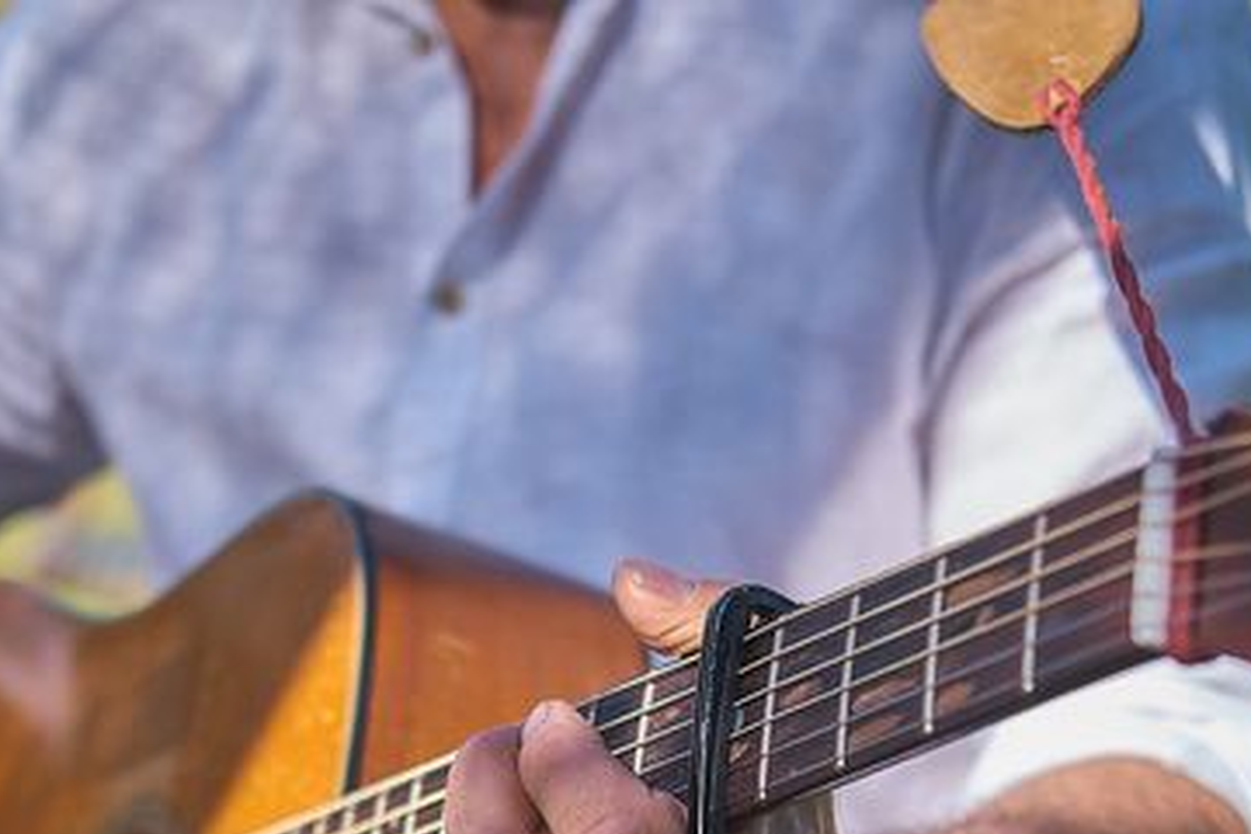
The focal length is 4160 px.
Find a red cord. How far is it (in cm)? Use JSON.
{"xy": [1120, 262], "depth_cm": 96.5}
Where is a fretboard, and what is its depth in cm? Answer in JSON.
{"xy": [776, 748], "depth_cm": 98.7}
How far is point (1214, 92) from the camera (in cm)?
118.8
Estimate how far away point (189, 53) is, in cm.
141.2
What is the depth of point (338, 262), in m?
1.367
